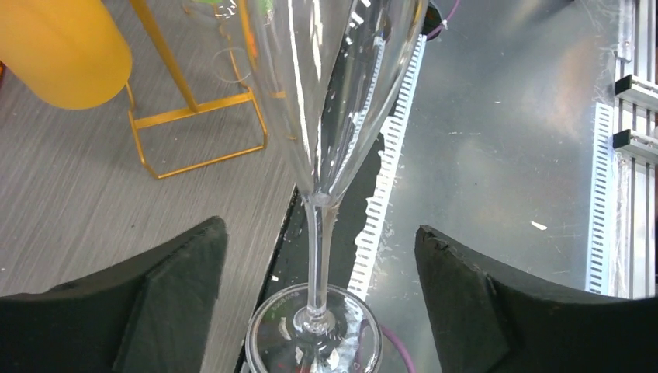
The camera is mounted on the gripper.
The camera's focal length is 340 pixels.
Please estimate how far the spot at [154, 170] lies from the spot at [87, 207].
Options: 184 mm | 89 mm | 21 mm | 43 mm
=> 89 mm
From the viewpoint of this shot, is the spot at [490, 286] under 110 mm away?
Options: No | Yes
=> Yes
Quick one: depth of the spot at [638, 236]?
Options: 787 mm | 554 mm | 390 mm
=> 554 mm
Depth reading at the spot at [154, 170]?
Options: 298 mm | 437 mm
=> 437 mm
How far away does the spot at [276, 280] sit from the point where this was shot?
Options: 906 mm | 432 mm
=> 432 mm
